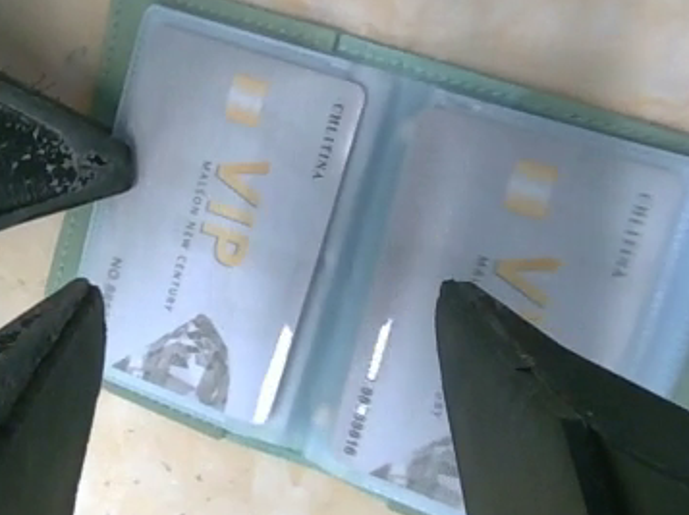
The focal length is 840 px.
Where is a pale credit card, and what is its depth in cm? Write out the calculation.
Pixel: (236, 124)
Endpoints: (157, 386), (258, 53)
Apparent size = sqrt((258 - 157)**2 + (386 - 53)**2) = 348 px
Actual size ~ 8.6 cm
Distance from the camera = focal length * actual size / apparent size = 840 * 8.6 / 348 = 20.8 cm
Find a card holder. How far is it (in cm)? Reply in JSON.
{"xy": [359, 172], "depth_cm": 18.4}
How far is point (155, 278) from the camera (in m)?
0.21
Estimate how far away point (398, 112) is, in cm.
18.0
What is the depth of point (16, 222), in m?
0.19
